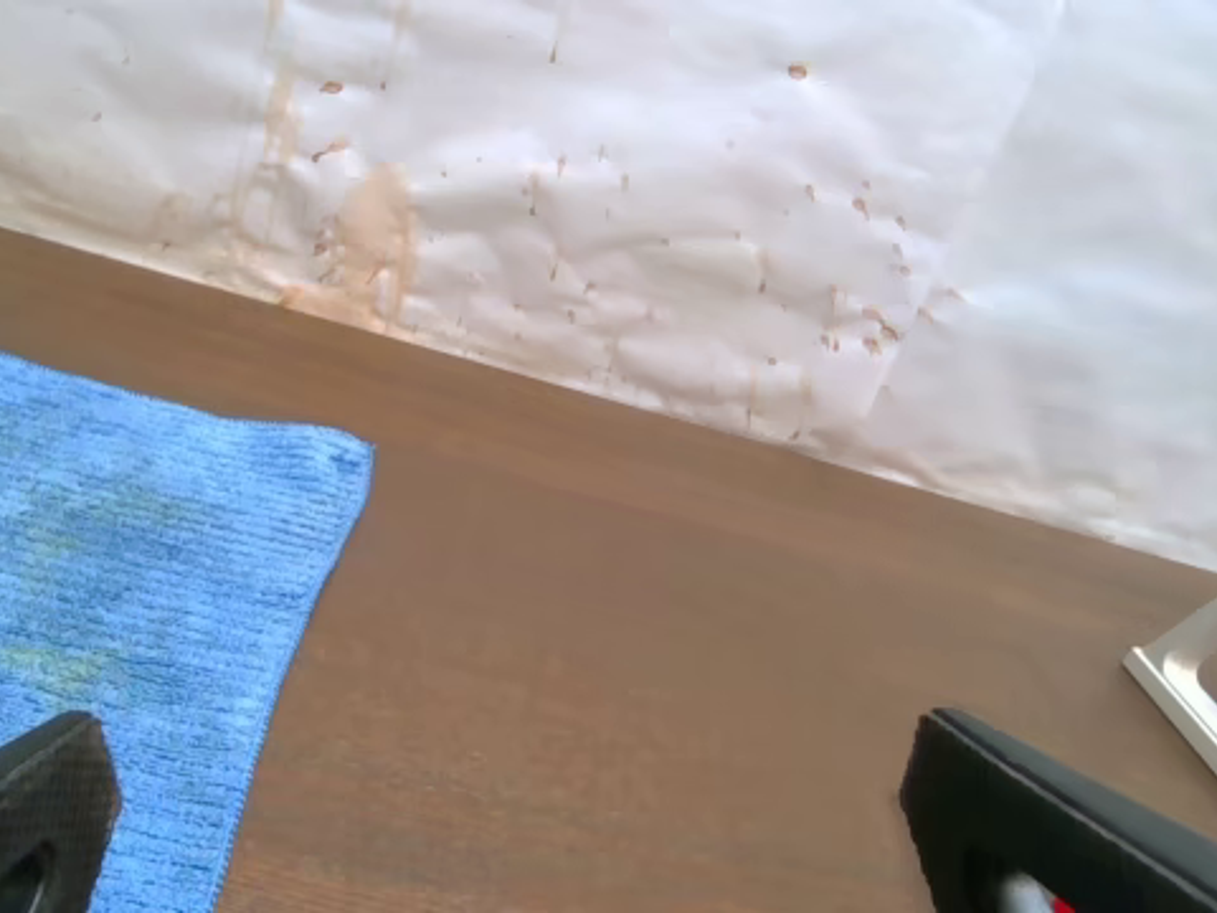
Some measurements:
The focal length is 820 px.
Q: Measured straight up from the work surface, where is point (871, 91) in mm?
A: roughly 245 mm
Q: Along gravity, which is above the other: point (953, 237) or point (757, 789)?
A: point (953, 237)
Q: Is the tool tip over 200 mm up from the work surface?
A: no
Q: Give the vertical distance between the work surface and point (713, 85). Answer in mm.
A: roughly 222 mm
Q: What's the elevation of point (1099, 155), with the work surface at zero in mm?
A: roughly 250 mm
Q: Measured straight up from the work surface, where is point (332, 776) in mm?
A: roughly 0 mm
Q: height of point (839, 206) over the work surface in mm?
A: roughly 175 mm
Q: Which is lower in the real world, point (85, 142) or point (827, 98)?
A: point (85, 142)
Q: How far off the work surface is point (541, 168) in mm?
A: roughly 143 mm
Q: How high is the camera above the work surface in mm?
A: roughly 246 mm
